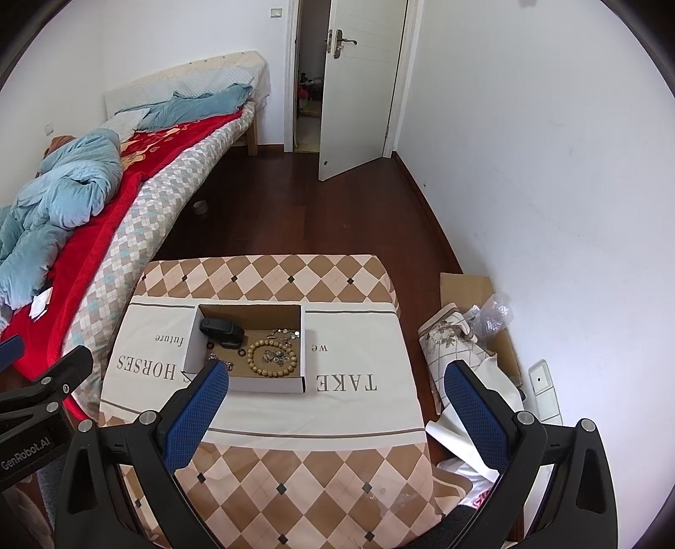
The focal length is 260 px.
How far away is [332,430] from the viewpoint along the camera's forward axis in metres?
0.34

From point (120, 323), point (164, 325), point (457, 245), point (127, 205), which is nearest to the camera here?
point (164, 325)

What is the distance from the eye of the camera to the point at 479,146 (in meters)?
0.89

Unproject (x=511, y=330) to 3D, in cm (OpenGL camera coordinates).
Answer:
(61.6, -15.2, -75.7)

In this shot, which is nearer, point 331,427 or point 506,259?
point 331,427

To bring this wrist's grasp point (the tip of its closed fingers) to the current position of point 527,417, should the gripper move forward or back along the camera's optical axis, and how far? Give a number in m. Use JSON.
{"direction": "back", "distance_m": 0.067}

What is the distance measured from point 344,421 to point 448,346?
49.2cm

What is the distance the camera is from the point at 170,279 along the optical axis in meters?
0.50

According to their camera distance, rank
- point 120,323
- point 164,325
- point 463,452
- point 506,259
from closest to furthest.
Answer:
point 164,325
point 120,323
point 463,452
point 506,259

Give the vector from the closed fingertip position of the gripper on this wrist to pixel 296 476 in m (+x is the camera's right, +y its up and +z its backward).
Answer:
(-0.057, -0.232, -0.166)

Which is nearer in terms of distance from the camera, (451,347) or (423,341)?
(451,347)

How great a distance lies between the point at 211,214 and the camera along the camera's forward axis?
1.39 meters

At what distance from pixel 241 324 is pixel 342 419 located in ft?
0.75

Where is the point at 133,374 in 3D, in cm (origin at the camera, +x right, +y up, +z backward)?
(-37.0, -16.1, -35.0)

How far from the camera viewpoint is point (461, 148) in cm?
103.4

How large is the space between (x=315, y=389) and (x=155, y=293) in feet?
1.31

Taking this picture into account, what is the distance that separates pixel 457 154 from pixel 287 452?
1.36m

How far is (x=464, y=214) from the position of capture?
1088 mm

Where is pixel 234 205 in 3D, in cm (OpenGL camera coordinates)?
(-62.0, 49.6, -145.6)

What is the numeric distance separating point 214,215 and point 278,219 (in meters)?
0.41

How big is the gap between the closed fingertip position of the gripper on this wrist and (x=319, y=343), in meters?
0.32

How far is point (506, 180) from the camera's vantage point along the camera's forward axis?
0.76 m

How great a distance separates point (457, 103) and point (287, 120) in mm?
1369

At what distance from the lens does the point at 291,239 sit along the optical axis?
1.28m

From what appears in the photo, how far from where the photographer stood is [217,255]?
3.872ft

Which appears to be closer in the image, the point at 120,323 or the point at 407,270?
the point at 120,323

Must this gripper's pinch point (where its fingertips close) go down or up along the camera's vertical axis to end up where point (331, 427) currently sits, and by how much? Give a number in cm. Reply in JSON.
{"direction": "down", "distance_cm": 17.2}
